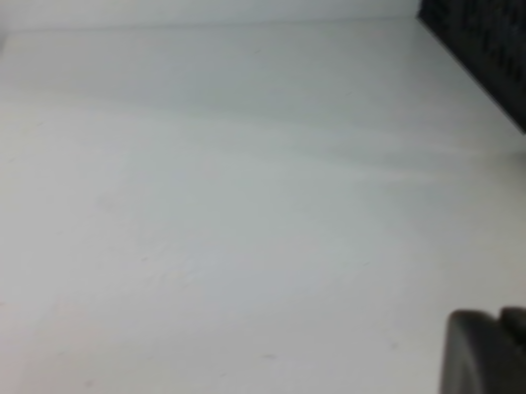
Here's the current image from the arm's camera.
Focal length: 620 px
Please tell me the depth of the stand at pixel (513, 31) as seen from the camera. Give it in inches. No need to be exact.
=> 19 inches
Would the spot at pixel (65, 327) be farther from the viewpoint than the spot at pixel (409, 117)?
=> No
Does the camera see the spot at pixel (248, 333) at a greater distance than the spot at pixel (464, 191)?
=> No
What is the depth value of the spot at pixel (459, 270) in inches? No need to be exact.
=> 13 inches
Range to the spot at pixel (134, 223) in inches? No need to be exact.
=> 14 inches
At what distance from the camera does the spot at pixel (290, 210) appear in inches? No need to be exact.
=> 15 inches
